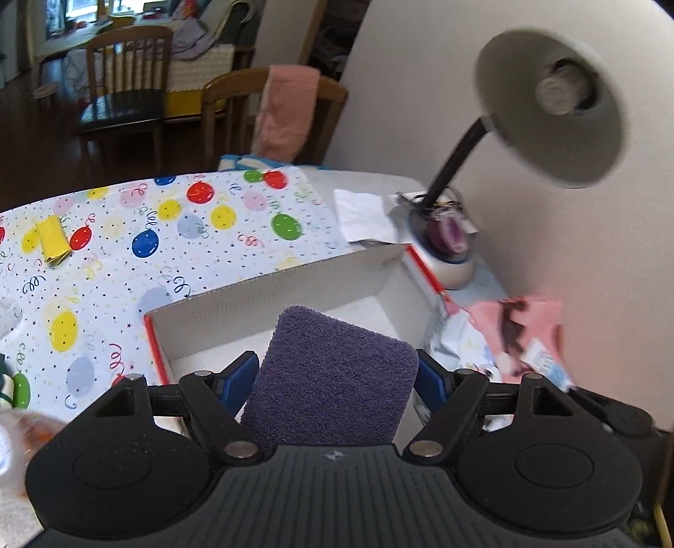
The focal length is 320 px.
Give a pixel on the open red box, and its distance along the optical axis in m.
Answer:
(270, 299), 0.294 m

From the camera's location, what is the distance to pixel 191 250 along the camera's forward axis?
0.373 metres

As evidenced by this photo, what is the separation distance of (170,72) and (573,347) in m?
1.857

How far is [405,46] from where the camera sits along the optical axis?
608 mm

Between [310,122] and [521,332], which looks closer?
[521,332]

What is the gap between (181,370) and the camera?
0.286 metres

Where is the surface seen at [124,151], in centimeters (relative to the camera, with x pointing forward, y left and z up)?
(135.6, 115.4, 71.0)

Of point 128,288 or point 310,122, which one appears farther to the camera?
point 310,122

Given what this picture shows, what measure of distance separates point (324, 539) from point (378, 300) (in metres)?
0.381

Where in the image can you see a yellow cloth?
(53,240)

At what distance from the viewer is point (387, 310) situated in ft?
1.313

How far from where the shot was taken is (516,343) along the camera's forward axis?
0.434m

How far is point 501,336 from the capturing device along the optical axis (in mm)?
428

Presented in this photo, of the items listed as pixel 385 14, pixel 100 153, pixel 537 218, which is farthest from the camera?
pixel 100 153

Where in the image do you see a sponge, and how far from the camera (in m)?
(333, 375), 0.110 m

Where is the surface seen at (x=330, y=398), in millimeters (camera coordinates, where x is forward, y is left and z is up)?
(106, 1, -42)

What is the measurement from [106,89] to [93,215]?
1333 millimetres

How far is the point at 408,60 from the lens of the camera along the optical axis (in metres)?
0.617

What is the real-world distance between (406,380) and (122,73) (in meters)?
1.733

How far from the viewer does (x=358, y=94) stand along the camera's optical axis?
811 mm
